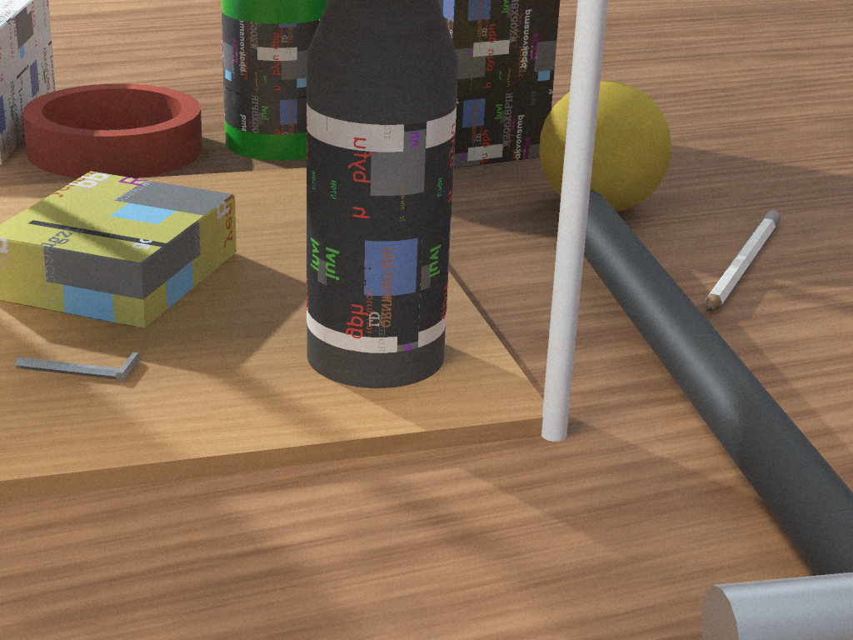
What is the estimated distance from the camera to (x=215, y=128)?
806 millimetres

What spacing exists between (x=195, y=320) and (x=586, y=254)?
0.603ft

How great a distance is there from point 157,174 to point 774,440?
39.7 cm

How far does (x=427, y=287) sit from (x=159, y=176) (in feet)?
0.905

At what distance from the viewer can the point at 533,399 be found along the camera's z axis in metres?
0.510

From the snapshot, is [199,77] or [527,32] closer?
[527,32]

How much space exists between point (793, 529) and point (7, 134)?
1.624 feet

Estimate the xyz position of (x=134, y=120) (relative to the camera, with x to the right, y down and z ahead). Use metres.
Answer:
(-0.170, -0.116, 0.797)

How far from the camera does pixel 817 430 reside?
513 millimetres

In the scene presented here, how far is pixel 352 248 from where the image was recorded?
0.490m

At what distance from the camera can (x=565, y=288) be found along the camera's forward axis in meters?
0.472

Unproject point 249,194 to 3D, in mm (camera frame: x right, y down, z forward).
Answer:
(-89, -63, 690)

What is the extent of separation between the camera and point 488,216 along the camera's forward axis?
69.7 centimetres

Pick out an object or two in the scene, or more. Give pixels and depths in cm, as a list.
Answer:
- pencil (742,261): 63.7 cm

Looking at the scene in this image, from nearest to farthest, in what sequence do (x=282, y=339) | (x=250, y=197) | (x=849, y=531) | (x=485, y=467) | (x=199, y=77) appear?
(x=849, y=531), (x=485, y=467), (x=282, y=339), (x=250, y=197), (x=199, y=77)

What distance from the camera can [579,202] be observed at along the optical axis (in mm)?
458

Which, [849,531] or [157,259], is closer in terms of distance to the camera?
[849,531]

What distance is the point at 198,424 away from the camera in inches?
19.10
